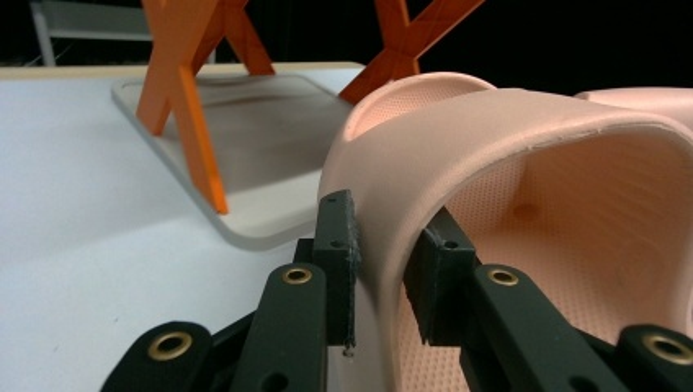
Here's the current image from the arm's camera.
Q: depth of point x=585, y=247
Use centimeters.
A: Around 15.2 cm.
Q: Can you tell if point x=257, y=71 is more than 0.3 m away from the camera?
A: Yes.
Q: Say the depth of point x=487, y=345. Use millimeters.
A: Around 65 mm.
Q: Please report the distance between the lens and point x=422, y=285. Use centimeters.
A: Around 7.9 cm.
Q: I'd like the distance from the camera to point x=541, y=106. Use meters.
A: Around 0.089 m.
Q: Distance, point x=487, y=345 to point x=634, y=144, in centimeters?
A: Around 9.2 cm.
